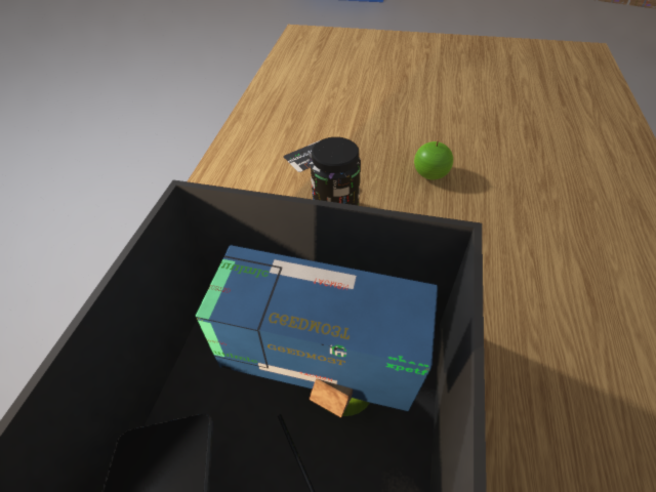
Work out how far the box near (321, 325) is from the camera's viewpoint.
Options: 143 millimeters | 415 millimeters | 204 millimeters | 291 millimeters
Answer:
291 millimeters
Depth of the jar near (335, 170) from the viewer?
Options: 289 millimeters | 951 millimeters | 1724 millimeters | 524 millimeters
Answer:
524 millimeters
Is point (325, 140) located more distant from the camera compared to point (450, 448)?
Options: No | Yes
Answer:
Yes
